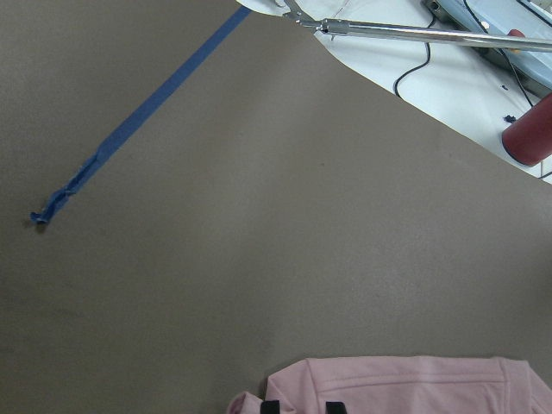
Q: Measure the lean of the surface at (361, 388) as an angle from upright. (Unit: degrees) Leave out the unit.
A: 89
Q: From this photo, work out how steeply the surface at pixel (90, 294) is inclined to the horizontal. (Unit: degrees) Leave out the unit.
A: 0
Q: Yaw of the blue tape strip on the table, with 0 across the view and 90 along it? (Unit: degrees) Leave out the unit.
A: 66
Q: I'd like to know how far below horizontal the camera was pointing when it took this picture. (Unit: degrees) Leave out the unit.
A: 55
